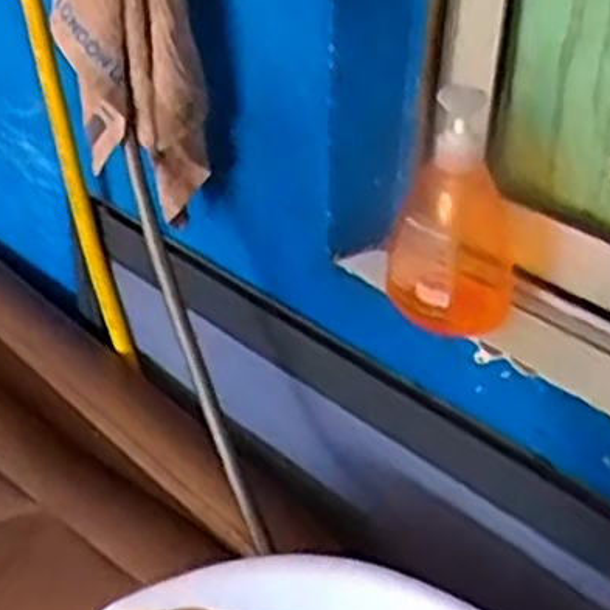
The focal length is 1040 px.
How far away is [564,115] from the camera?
74.9 centimetres

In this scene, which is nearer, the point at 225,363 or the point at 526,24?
the point at 526,24

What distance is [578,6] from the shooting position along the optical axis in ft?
2.314

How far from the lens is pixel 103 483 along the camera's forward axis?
3.243 ft

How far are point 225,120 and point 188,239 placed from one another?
0.135 metres

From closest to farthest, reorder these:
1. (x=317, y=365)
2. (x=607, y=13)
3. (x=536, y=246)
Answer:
(x=607, y=13), (x=536, y=246), (x=317, y=365)

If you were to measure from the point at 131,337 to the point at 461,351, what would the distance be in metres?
0.417

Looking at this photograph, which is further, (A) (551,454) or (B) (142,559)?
(B) (142,559)

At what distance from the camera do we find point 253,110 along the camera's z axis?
2.686 feet

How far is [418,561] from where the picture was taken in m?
0.886

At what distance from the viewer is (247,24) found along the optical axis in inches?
30.66

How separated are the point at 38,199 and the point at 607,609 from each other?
28.14 inches

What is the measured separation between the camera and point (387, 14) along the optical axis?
2.371ft

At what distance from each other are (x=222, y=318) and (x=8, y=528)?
258 millimetres

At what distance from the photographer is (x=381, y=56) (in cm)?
73.9

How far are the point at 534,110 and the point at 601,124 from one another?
53 mm

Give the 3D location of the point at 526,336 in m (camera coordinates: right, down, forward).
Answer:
(0.162, 0.022, 0.753)

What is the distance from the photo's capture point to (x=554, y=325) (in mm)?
755

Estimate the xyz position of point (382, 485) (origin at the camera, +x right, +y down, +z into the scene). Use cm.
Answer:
(6.5, 14.9, 86.5)

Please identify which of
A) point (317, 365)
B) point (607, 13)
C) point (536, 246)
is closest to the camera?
point (607, 13)

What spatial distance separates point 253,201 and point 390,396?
0.664 feet

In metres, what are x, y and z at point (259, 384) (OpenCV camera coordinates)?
(-0.039, 0.070, 0.920)

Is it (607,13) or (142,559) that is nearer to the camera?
(607,13)
